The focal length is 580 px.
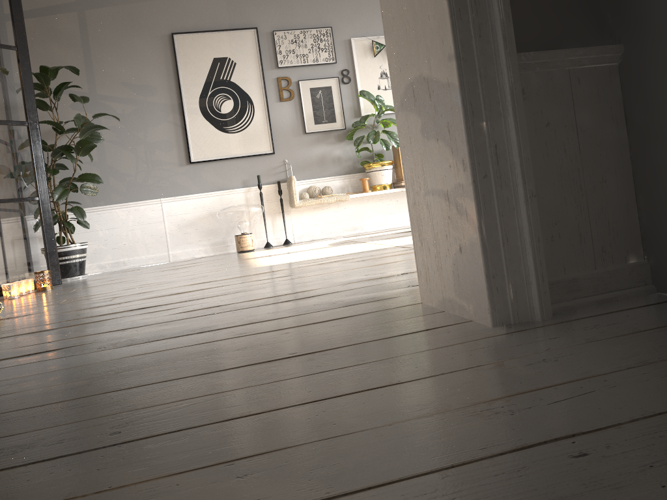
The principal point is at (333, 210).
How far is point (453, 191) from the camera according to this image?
135 cm

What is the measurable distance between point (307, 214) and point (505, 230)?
4457 millimetres

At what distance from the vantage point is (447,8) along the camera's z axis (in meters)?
1.25

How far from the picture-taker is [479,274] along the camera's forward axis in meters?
1.28

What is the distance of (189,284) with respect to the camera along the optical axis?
3040 mm

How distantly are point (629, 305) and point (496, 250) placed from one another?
331 mm

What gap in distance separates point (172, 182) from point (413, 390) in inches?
189

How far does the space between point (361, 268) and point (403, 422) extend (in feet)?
6.32

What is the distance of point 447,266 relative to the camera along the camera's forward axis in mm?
1440

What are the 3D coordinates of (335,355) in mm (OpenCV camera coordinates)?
(3, 305, 1216)

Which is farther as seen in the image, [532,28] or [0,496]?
[532,28]

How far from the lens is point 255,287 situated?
2.56 metres

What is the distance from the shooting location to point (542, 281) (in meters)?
1.25

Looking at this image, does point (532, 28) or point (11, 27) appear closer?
point (532, 28)

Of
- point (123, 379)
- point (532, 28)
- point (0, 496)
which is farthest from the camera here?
point (532, 28)

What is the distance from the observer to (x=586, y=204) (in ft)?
4.45

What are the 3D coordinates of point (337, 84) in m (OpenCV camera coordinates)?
(0.04, -1.26, 5.74)

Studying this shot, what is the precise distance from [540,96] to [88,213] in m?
4.75

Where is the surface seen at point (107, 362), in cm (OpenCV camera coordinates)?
(-56, 38, 144)

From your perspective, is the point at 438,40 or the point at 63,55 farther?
the point at 63,55

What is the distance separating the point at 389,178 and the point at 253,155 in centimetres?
133

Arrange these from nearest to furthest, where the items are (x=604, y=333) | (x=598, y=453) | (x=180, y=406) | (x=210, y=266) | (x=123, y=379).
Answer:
(x=598, y=453) < (x=180, y=406) < (x=604, y=333) < (x=123, y=379) < (x=210, y=266)

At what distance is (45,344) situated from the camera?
1834mm
